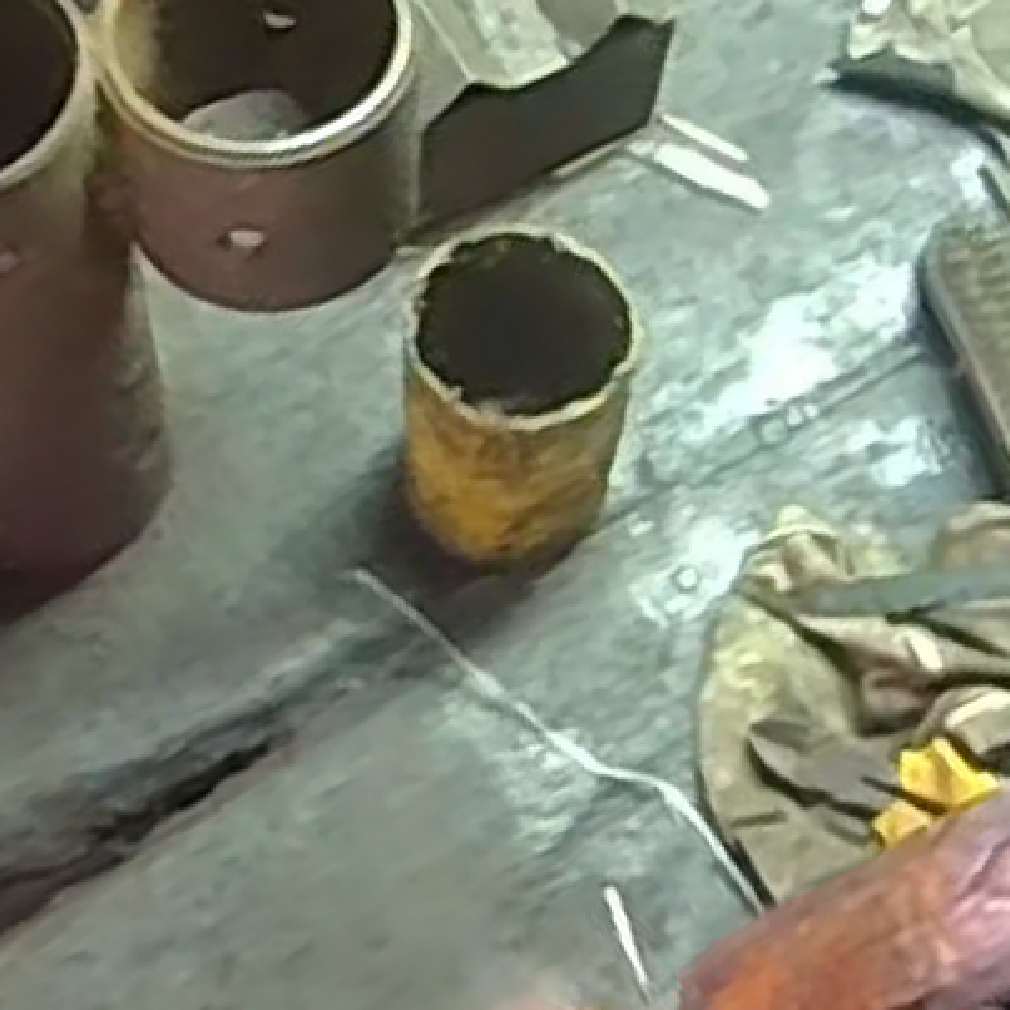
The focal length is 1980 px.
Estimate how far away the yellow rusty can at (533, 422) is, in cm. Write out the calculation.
Edges: (519, 228), (519, 575)
Real size ≈ 12.0 cm
Size in pixels = 575 − 228 = 347 px
Distance = focal length × real size ÷ size in pixels = 1980 × 12.0 ÷ 347 = 68.5 cm
